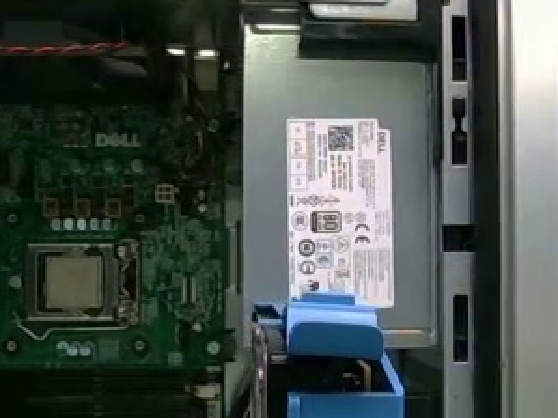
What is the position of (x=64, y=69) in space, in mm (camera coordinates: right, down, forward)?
(-94, -61, 328)

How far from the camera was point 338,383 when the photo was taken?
0.13m

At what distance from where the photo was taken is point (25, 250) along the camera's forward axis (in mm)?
428

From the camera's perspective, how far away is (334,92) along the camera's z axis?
0.31 metres

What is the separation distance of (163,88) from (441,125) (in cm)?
14.4

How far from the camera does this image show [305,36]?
0.30 metres

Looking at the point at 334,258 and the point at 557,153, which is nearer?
the point at 334,258

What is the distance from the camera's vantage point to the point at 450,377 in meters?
0.29

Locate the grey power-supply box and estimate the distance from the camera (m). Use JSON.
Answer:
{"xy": [338, 122], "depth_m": 0.306}

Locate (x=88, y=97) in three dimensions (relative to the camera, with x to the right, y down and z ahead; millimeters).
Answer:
(-96, -55, 375)

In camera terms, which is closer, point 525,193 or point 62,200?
point 62,200

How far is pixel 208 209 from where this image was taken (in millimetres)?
439

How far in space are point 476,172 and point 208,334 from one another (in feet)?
0.67

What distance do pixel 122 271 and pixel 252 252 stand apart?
0.508 feet

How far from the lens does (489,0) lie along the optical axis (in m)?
0.30

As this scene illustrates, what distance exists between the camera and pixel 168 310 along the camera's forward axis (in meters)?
0.43

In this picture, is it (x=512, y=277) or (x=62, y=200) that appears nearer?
(x=62, y=200)

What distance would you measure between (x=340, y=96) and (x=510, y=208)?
20.8cm
